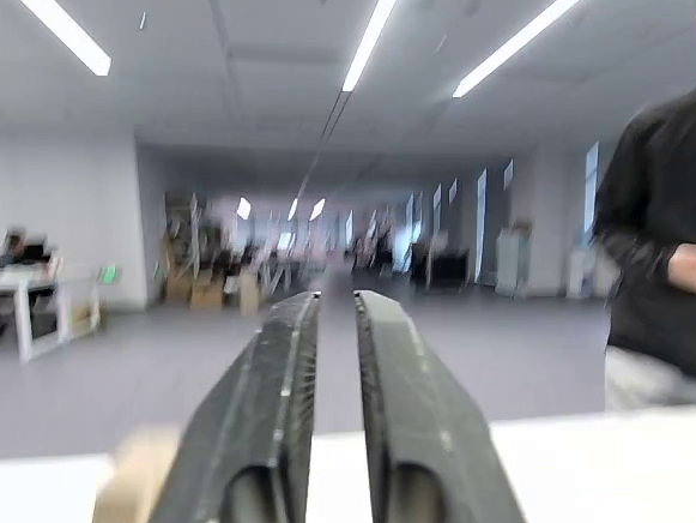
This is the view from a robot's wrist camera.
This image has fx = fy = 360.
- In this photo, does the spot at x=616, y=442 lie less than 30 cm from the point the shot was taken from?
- No.
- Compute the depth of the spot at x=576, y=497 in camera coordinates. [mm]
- 437 mm.
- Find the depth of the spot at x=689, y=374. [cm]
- 78.2 cm.
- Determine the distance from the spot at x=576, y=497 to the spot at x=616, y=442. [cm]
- 18.5 cm.
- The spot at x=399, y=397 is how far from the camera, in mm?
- 60 mm.
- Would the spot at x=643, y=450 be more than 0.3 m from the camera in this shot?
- Yes.
